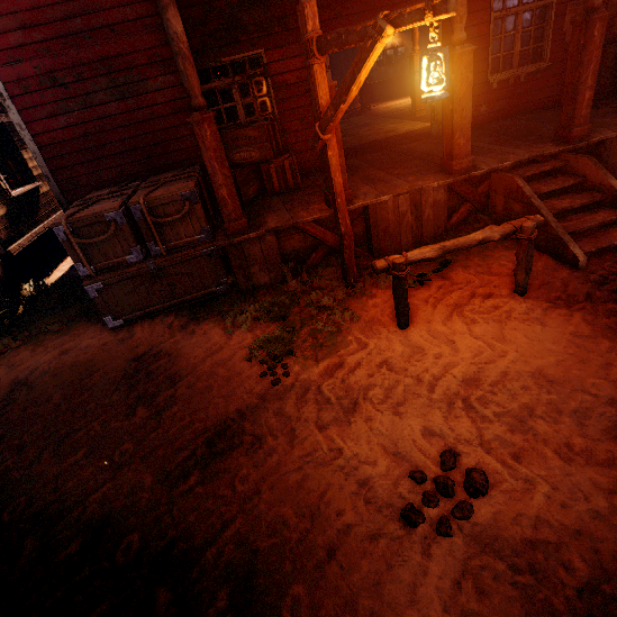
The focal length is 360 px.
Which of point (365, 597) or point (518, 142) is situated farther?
point (518, 142)

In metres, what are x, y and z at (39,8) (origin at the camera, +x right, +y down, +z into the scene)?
(-4.41, -4.93, 5.53)

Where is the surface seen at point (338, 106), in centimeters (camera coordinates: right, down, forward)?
(31, -211, 366)

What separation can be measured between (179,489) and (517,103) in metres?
9.85

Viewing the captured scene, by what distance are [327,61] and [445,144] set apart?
9.99 feet

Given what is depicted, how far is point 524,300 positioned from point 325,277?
2613mm

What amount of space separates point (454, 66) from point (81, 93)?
6287 millimetres

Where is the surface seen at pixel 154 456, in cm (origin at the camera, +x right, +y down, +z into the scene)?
(-150, 143, 350)

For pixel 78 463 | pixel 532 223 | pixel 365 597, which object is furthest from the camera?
pixel 532 223

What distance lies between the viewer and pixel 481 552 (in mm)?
2409

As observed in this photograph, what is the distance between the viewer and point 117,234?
5.14 m

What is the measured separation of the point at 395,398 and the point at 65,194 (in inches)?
291

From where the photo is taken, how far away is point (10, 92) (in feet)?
19.6

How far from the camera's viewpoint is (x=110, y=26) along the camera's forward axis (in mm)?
5849

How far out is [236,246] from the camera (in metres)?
5.40

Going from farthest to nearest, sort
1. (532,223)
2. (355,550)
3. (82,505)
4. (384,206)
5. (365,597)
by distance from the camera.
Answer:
(384,206) → (532,223) → (82,505) → (355,550) → (365,597)

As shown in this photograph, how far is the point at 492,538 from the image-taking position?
2.46 meters

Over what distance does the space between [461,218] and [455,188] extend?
1.91 feet

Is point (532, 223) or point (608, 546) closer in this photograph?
point (608, 546)

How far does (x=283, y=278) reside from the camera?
5.76 m

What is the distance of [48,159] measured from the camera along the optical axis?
21.7 ft

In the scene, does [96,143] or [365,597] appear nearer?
[365,597]

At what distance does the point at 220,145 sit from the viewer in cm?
470
